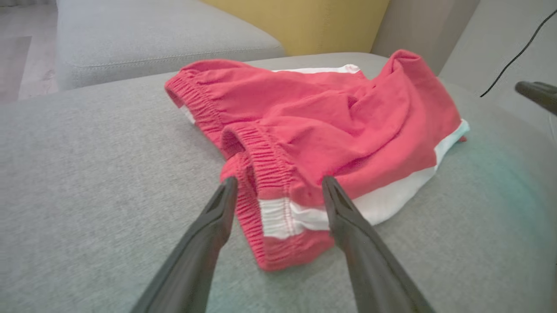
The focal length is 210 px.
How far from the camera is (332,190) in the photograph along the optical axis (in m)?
0.09

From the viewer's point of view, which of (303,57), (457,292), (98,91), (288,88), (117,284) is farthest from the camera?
(303,57)

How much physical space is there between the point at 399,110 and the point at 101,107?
27.9cm

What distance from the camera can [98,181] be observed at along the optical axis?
5.55 inches

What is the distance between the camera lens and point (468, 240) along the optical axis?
0.525 feet

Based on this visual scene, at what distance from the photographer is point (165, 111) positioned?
0.686 feet

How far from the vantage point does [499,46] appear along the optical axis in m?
0.69

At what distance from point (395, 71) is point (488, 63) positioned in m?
0.89

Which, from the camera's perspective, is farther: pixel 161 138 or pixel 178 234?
pixel 161 138

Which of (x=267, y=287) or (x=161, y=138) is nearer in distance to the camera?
(x=267, y=287)

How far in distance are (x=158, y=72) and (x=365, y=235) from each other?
1.697 feet

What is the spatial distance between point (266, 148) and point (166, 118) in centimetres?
13.3

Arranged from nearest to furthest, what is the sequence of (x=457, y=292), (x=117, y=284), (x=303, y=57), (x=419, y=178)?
(x=117, y=284) → (x=457, y=292) → (x=419, y=178) → (x=303, y=57)

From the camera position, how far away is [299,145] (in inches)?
5.30

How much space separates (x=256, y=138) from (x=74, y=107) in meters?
0.21

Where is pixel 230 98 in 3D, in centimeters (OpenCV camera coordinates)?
(-3.8, -5.4, 16.9)

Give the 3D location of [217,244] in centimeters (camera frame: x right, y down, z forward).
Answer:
(-2.2, 2.9, 7.7)

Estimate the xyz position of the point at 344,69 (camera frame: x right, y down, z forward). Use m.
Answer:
(0.108, -0.157, 0.343)

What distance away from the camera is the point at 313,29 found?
612 mm

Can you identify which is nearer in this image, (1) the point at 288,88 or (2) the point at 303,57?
(1) the point at 288,88

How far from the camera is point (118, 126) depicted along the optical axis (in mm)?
185

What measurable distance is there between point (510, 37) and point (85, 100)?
1.14m

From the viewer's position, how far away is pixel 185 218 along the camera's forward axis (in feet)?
0.43
